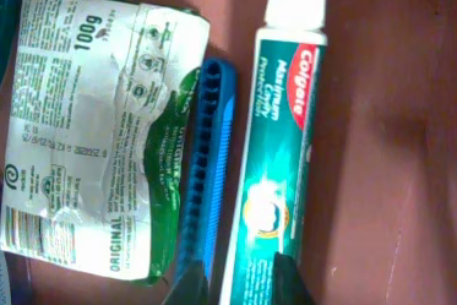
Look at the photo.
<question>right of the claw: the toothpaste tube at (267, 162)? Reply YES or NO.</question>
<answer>YES</answer>
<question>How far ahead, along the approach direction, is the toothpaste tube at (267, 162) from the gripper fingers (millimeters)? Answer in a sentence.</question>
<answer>For the fingertips to be even with the toothpaste tube at (267, 162), the arm must advance 35 mm.</answer>
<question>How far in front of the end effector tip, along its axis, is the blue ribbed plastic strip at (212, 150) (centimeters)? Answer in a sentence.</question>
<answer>The fingertips would draw even with the blue ribbed plastic strip at (212, 150) after a forward move of 5 cm.</answer>
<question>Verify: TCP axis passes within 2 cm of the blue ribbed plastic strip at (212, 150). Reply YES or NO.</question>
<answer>YES</answer>
